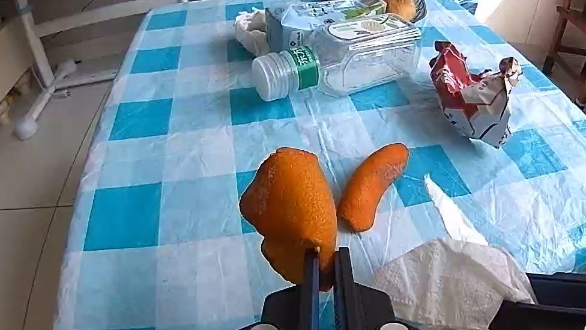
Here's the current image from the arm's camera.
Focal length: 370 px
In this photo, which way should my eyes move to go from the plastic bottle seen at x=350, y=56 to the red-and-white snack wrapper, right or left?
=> right
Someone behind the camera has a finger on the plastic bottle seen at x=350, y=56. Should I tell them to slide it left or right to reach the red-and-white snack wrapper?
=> right
